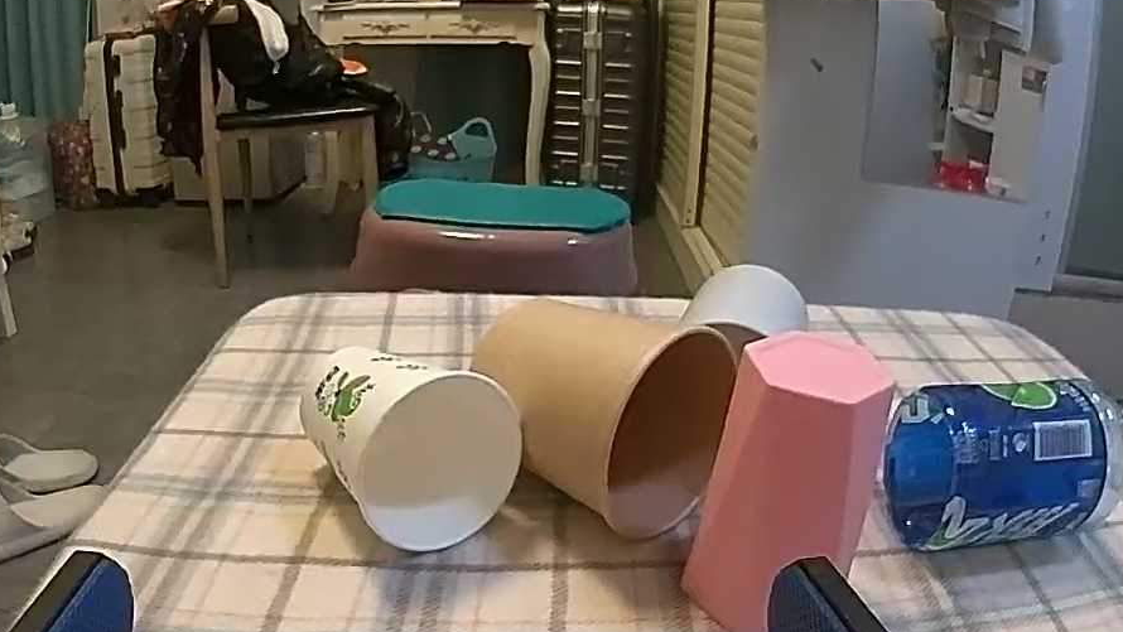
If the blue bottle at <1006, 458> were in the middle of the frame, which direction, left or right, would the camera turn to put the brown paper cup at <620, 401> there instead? left
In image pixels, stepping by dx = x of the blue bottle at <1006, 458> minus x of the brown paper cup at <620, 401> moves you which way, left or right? right
